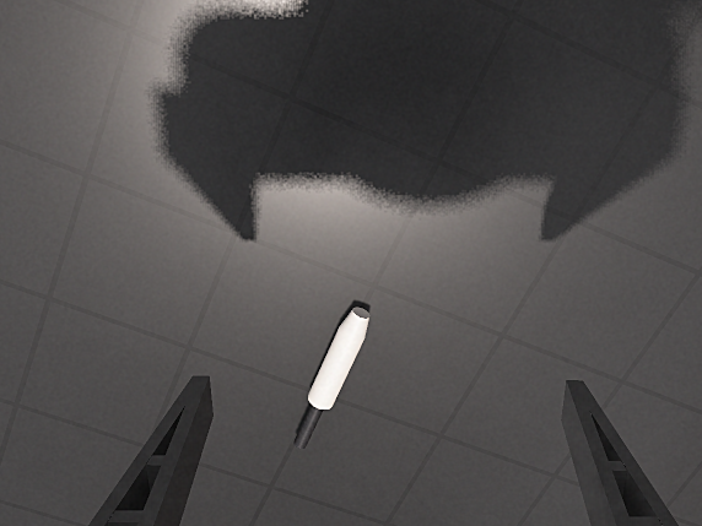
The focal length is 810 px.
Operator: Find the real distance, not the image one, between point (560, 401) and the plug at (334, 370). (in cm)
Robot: 6.9cm
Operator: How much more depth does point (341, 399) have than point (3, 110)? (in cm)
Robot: 3.9cm
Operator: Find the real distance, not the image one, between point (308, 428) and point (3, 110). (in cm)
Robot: 11.8cm
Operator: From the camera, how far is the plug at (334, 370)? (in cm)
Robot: 22.7cm
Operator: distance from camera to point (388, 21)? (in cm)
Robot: 18.9cm
